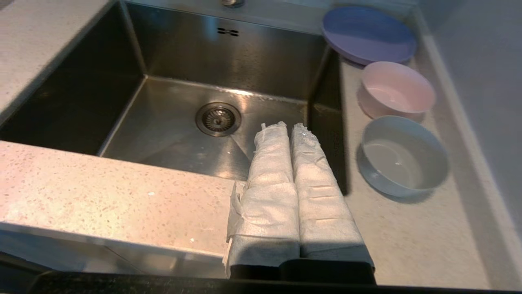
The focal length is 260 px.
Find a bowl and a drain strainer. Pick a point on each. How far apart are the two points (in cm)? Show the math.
Bowl: at (403, 157), depth ≈ 40.9 cm
Drain strainer: at (218, 116), depth ≈ 72.6 cm
Gap across the image ≈ 35.7 cm
Depth gap = 72.6 - 40.9 = 31.7 cm
Straight-line distance = sqrt(gap across the image^2 + depth gap^2) = sqrt(35.7^2 + 31.7^2) = 47.7 cm
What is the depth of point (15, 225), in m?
0.30
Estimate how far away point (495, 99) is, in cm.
38.7
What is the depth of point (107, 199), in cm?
32.1
